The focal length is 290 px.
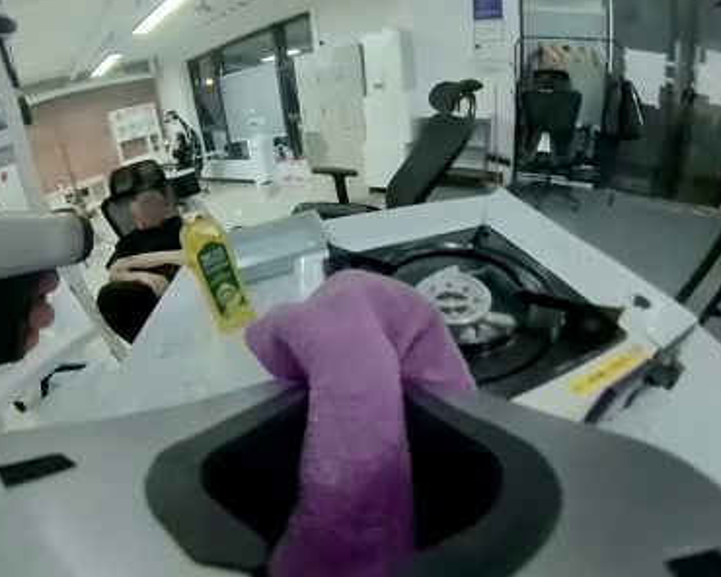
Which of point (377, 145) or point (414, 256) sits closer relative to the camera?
point (414, 256)

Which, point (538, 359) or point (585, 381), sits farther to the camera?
point (538, 359)

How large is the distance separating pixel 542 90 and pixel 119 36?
520.3 cm

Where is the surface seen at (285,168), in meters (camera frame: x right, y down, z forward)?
(-1.142, -1.781, 4.099)

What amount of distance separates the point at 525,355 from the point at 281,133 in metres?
4.87

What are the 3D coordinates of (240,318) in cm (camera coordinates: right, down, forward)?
(-15.6, 4.2, 37.3)

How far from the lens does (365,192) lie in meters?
3.29

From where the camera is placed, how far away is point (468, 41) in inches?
85.34

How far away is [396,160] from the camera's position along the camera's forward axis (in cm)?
284.6

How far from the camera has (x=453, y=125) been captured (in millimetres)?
1018

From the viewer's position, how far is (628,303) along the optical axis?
21.1 centimetres

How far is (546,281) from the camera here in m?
0.25

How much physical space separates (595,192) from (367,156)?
97.61 inches

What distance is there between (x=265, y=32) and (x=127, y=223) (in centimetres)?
392.4

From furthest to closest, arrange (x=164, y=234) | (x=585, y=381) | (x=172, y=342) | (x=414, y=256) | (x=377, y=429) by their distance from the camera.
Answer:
1. (x=164, y=234)
2. (x=172, y=342)
3. (x=414, y=256)
4. (x=585, y=381)
5. (x=377, y=429)

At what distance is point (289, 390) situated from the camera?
0.299 feet

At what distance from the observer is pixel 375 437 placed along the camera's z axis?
8.1 cm

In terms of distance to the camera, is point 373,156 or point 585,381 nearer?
point 585,381

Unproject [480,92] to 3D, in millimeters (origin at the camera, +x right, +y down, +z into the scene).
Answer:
(1221, -1918, 2409)

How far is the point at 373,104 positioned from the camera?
8.630ft

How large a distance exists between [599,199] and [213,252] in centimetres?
330.1

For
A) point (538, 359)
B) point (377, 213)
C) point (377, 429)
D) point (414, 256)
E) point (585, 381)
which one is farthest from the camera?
point (377, 213)

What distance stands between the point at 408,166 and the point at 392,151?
1.74 m
